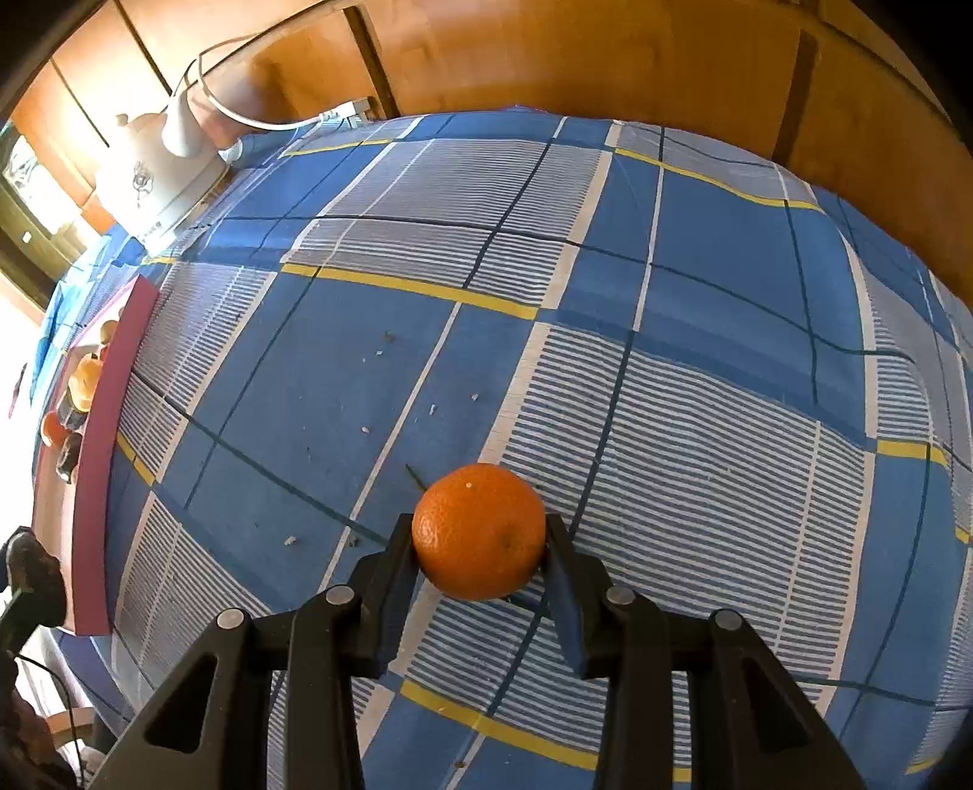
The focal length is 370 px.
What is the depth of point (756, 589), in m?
0.099
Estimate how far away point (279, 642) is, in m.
0.065
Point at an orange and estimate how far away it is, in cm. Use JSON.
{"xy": [478, 522], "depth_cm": 9.7}
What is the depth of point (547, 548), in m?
0.103
